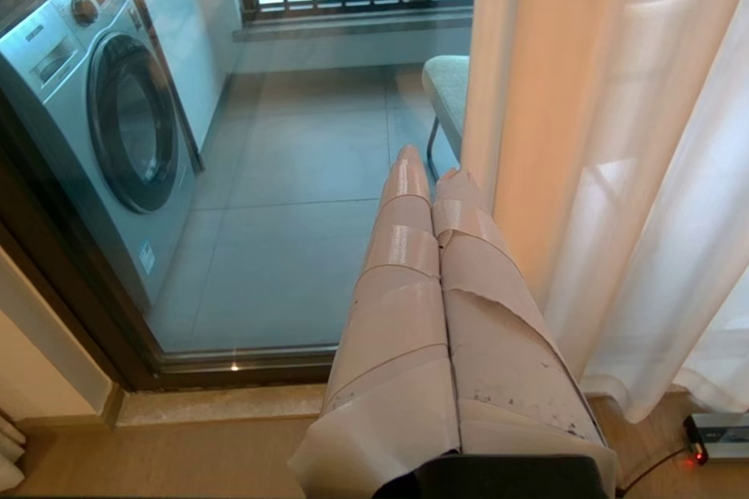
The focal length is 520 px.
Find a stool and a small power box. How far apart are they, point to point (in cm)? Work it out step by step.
Stool: pixel (448, 87), depth ≈ 77.4 cm
Small power box: pixel (745, 436), depth ≈ 116.7 cm
Offset in the image plane ≈ 99.0 cm
Depth offset = 116.7 − 77.4 = 39.3 cm
Distance = √(offset in the image plane² + depth offset²) = √(99.0² + 39.3²) = 106.5 cm
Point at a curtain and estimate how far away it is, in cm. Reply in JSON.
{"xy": [593, 136], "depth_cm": 66.0}
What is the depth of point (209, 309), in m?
1.181
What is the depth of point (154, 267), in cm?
106.8
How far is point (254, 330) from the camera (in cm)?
125.1
